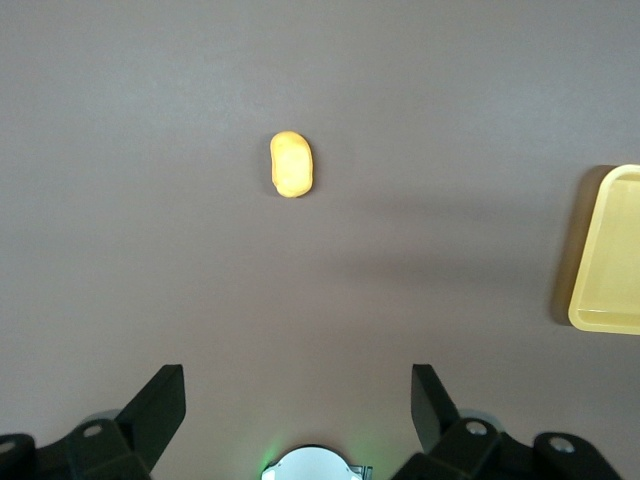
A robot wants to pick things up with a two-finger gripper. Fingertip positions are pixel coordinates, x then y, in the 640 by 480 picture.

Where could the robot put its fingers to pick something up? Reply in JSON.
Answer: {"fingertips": [[266, 165], [320, 165]]}

